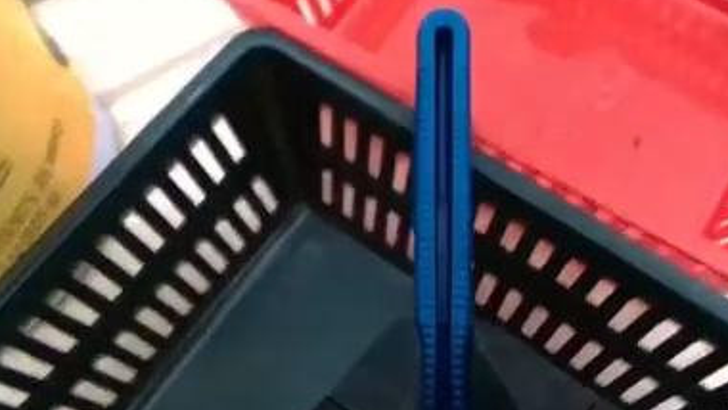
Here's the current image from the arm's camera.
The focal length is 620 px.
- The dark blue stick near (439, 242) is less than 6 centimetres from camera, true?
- no
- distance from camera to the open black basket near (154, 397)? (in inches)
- around 6.0 inches
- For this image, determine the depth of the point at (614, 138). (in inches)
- around 6.9 inches
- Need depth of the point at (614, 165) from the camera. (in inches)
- around 6.7 inches
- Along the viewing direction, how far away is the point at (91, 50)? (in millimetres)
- around 203 millimetres
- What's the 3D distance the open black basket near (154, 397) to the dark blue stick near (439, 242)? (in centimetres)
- around 9.1 centimetres
